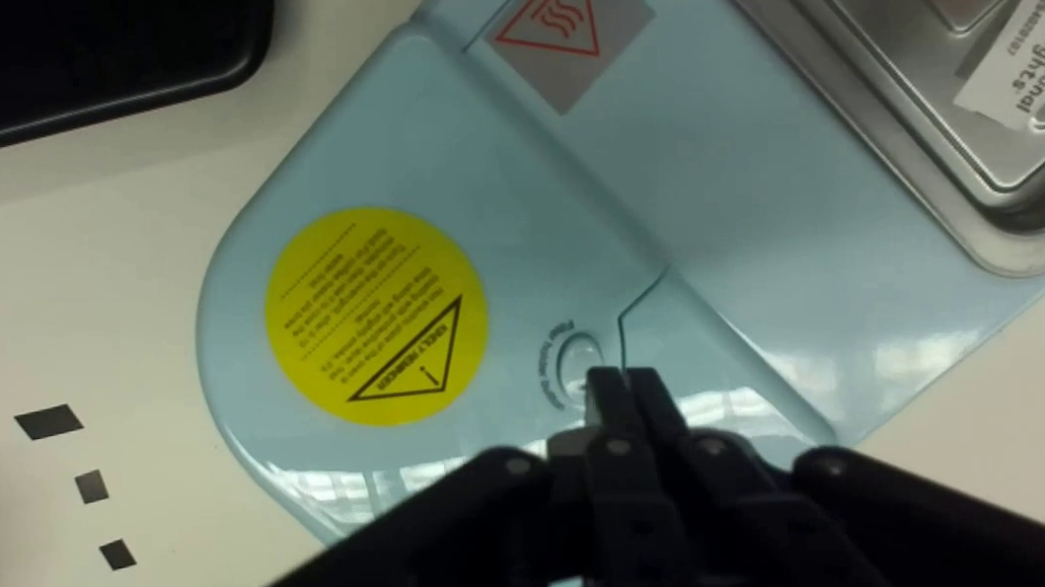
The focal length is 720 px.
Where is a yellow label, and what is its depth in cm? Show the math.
Location: (376, 308)
Opposite edges: (265, 317), (486, 317)
Size in pixels = 486 - 265 = 221 px
Physical size ~ 6.6 cm
Distance from the camera = focal length * physical size / size in pixels = 720 * 6.6 / 221 = 21.5 cm
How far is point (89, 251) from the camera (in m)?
0.418
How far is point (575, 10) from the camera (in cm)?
19.2
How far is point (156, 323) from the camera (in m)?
0.427
